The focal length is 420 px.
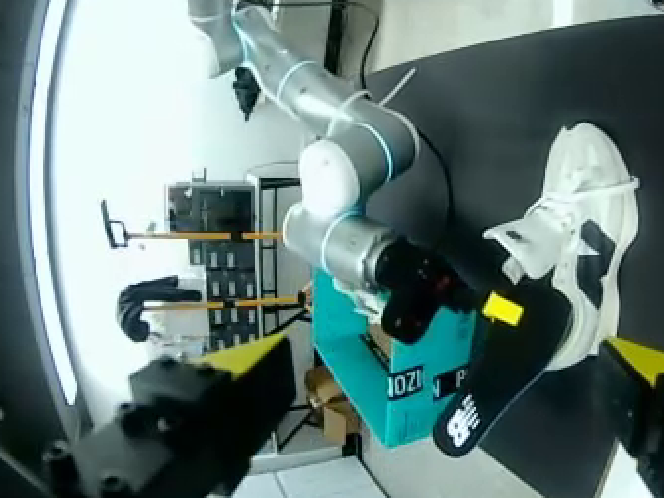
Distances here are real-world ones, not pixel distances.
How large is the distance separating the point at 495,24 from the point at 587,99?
55.70 inches

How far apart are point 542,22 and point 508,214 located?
1.189 m

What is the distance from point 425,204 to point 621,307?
0.454 metres

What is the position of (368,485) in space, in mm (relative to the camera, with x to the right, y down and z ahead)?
(183, 1980, 3086)

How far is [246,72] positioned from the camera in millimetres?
2835

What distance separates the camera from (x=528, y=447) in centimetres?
55.5

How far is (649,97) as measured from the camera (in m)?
0.332

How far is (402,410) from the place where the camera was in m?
0.659

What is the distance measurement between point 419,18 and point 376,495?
3.462 m

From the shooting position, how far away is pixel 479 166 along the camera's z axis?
62.8cm

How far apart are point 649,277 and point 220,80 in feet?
10.732

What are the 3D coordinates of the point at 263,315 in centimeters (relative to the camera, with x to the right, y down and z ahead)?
(-55.3, 52.4, 325.8)

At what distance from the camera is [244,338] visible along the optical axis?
3.235m

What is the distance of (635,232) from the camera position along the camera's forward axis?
368 millimetres

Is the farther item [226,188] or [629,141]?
[226,188]

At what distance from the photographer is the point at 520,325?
16.09 inches

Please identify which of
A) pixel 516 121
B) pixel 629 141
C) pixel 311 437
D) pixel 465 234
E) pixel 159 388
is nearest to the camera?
pixel 159 388

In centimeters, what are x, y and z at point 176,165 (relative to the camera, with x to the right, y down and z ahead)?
(-127.0, -61.9, 313.4)

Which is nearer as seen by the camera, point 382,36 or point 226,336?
point 382,36

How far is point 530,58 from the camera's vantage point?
499 mm

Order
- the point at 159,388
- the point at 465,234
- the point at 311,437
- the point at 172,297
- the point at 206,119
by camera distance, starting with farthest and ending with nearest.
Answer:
the point at 311,437
the point at 206,119
the point at 172,297
the point at 465,234
the point at 159,388

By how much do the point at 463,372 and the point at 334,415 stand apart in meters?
2.727
